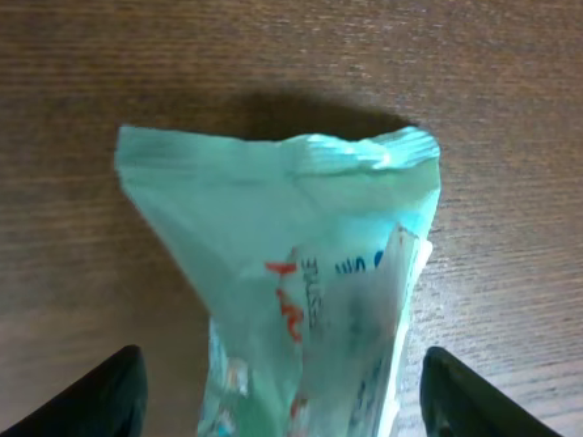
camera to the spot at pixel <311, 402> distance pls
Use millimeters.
97 mm

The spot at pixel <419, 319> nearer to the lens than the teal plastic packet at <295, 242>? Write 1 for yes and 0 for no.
0

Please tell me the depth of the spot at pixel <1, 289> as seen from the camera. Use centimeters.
9.9 cm

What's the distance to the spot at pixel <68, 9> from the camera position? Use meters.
0.086 m

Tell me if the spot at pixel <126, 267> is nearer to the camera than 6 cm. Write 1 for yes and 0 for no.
0

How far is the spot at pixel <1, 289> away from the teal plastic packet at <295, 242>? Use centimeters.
7.1 cm

